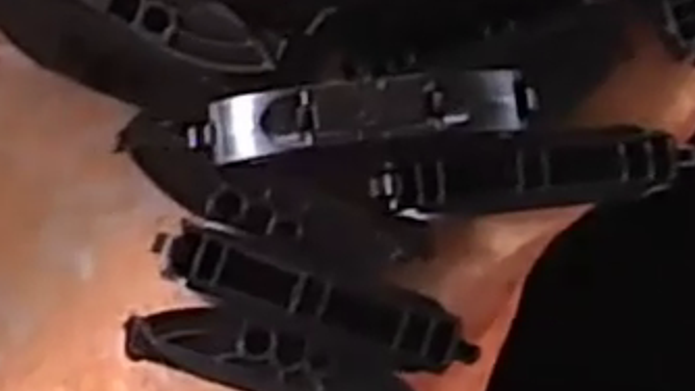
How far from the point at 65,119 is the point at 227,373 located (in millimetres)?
78

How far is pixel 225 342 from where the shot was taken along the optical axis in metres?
0.297

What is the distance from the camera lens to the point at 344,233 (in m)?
0.299

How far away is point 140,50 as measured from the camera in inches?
11.65

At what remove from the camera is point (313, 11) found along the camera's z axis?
0.286m

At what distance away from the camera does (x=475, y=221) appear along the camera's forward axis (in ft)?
1.024

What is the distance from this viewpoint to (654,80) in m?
0.312

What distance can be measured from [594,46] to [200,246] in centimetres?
11.2

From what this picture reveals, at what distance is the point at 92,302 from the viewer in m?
0.311

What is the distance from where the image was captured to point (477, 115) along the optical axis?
0.958ft

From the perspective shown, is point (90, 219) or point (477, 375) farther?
point (477, 375)

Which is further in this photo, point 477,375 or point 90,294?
point 477,375

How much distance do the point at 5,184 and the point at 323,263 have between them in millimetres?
84

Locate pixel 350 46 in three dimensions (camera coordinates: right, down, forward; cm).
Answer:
(0.1, -3.9, 30.7)

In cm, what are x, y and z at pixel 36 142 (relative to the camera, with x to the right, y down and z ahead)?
(-7.9, -1.4, 31.3)

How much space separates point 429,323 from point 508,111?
0.186 feet

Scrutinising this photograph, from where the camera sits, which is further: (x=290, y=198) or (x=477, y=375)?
(x=477, y=375)

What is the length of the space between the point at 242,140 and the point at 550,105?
7.9 cm

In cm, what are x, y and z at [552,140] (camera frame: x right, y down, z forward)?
(5.3, -1.4, 30.1)

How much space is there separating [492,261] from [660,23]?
3.06 inches

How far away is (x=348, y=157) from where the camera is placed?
0.985ft
